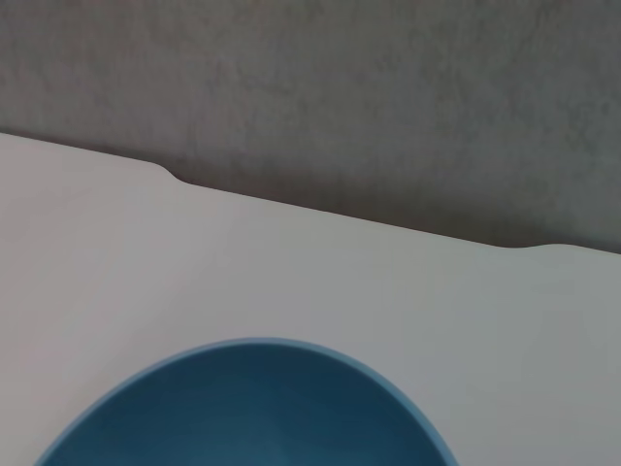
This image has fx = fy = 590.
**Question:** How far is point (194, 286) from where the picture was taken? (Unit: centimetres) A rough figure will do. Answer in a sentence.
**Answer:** Measured from the camera, point (194, 286) is 46 cm away.

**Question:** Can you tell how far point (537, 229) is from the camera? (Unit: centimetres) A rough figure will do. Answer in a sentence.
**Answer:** From the viewpoint of this photo, point (537, 229) is 53 cm away.

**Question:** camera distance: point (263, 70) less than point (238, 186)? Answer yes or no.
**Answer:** Yes

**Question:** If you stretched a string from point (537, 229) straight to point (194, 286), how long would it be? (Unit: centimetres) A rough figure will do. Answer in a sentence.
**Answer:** Between point (537, 229) and point (194, 286), the distance is 30 cm.

